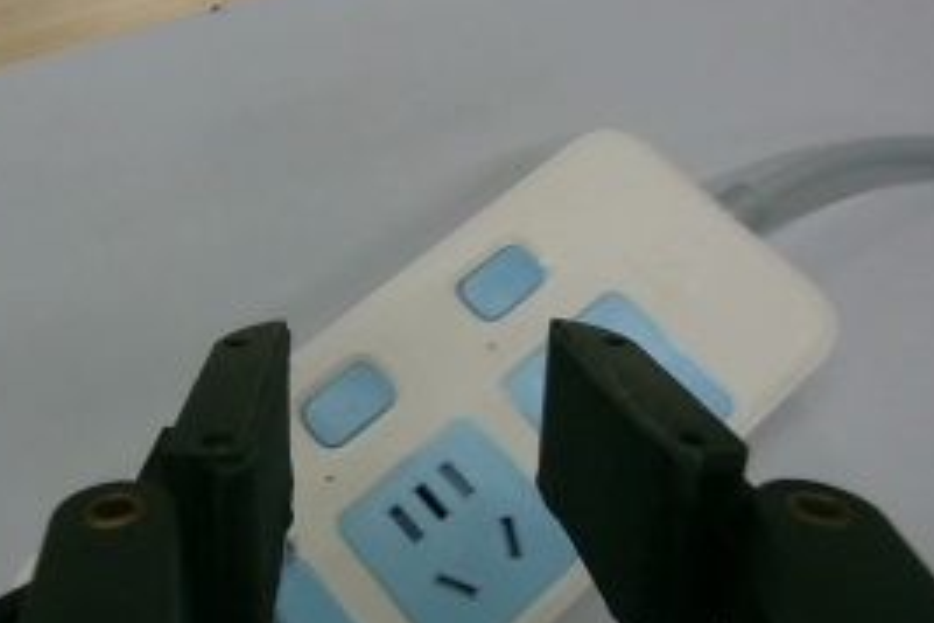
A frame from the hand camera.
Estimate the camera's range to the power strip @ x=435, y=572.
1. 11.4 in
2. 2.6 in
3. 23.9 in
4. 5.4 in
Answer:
4
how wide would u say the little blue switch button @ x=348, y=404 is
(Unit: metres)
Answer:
0.011 m
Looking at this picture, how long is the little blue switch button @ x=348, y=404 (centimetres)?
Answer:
1.7 cm
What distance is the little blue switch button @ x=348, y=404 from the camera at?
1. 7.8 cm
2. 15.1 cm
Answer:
2
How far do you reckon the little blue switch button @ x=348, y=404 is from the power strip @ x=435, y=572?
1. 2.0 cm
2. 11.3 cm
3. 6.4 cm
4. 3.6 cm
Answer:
4
